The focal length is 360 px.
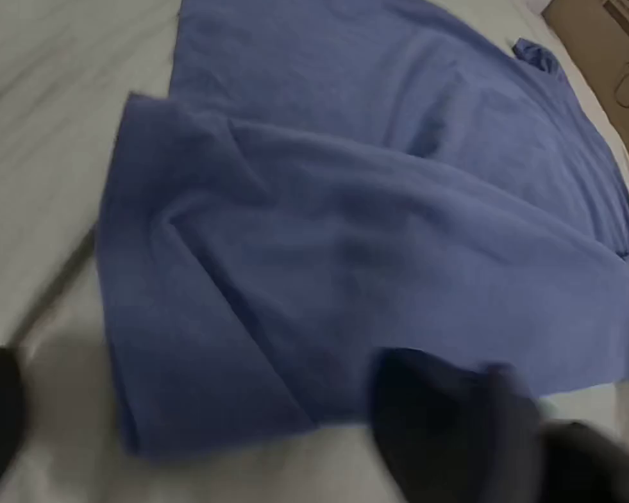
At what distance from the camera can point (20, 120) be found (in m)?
0.109

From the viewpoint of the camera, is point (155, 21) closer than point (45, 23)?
No

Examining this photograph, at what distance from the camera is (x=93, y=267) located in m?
0.108

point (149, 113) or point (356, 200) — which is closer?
point (149, 113)

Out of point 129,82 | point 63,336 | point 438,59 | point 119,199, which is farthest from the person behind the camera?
point 438,59

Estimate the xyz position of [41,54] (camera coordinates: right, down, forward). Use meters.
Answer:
(-0.129, -0.095, 0.123)

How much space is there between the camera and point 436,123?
239 millimetres

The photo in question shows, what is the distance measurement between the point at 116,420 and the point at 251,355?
4.9cm

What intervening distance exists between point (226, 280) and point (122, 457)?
71 millimetres

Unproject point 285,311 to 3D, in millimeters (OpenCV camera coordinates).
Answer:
(-10, 22, 133)

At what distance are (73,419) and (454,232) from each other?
192mm

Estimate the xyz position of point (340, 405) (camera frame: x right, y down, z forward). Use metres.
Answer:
(0.013, 0.058, 0.133)

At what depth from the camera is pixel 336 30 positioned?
23.7cm

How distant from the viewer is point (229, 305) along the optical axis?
12.5 cm

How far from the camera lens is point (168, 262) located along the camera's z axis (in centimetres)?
11.8

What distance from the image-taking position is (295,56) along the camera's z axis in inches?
7.93

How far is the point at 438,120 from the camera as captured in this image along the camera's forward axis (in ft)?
0.794

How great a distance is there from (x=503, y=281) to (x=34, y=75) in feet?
0.915

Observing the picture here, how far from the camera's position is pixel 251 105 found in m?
0.168

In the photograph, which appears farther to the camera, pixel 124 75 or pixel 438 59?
pixel 438 59

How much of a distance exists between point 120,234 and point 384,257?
0.112m

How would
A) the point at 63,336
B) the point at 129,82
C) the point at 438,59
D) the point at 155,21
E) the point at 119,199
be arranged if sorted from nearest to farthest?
the point at 63,336 < the point at 119,199 < the point at 129,82 < the point at 155,21 < the point at 438,59
